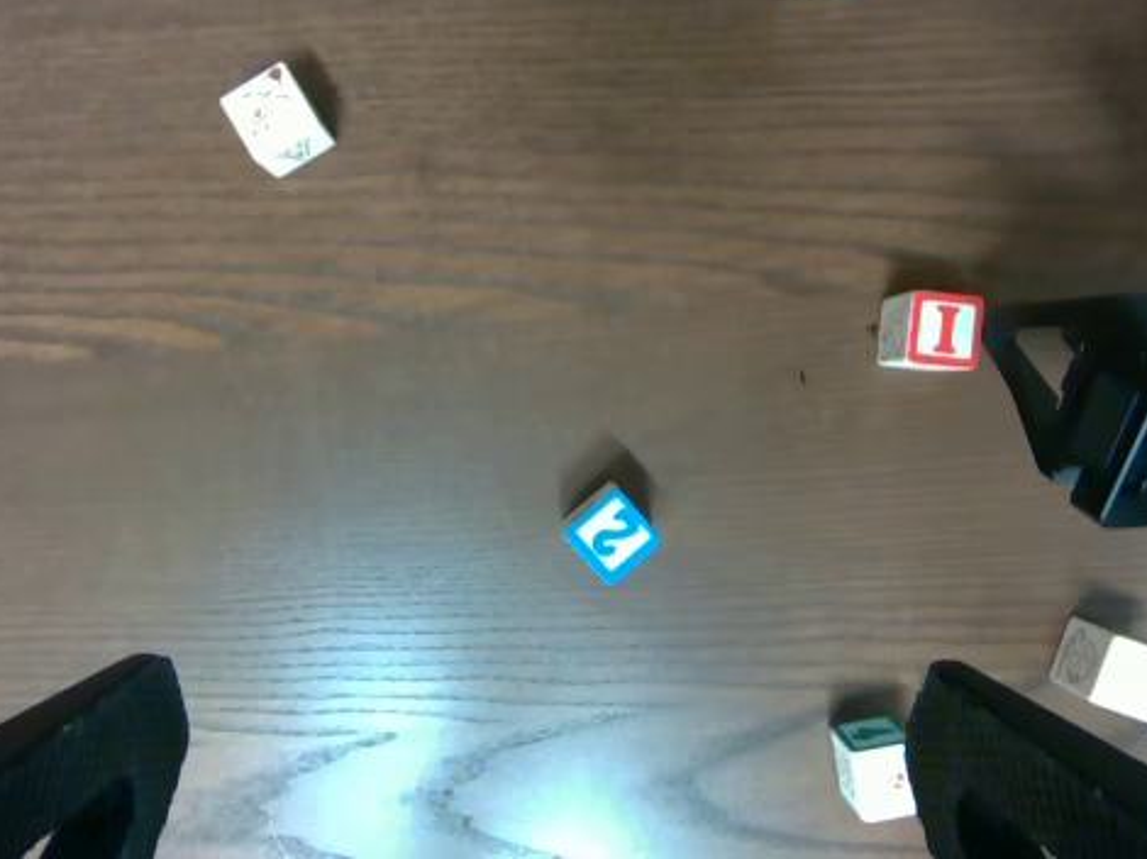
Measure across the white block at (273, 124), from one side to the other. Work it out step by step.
Actual size ≈ 3.0 cm
Edge pixels: (245, 142), (307, 103)
Size in the image = √((307 - 245)² + (142 - 103)²) = 73 px
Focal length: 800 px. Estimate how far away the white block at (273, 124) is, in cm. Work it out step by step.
Depth = focal length × actual size / size in the image = 800 × 3.0 / 73 = 32.9 cm
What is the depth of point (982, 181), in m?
0.351
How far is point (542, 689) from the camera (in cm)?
35.8
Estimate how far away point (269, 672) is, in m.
0.358
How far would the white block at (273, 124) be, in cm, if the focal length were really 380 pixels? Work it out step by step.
Depth = focal length × actual size / size in the image = 380 × 3.0 / 73 = 15.6 cm
